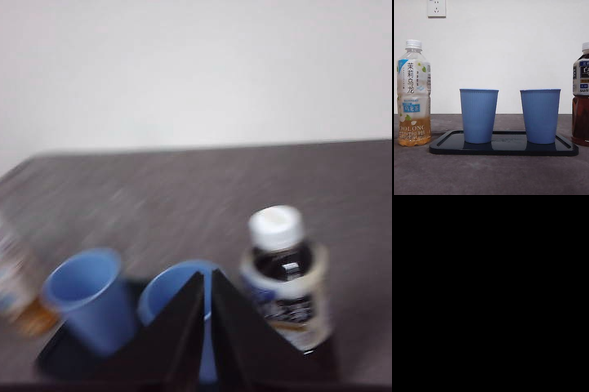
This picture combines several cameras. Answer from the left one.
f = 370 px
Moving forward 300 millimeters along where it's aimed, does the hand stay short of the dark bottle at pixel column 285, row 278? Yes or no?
No
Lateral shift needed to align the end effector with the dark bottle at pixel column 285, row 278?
Right by 5.3 centimeters
